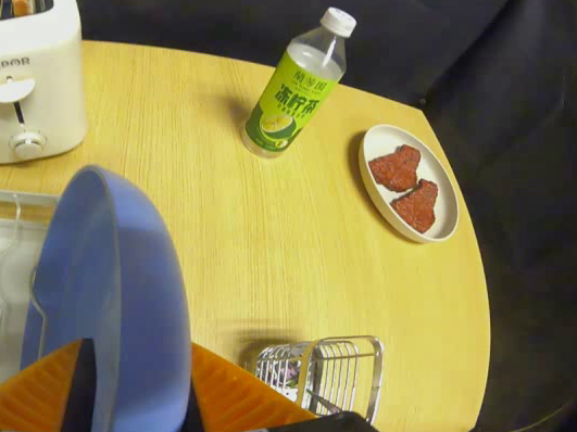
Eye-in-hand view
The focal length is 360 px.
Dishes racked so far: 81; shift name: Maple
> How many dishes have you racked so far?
I have racked 81 dishes so far.
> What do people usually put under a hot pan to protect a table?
A trivet or heatproof mat
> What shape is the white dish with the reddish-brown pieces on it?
Round and shallow
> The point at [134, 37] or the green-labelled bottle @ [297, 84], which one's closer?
the green-labelled bottle @ [297, 84]
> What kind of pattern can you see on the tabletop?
Fine wood grain
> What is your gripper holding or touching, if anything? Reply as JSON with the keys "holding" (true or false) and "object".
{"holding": true, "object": "blue plate or bowl"}
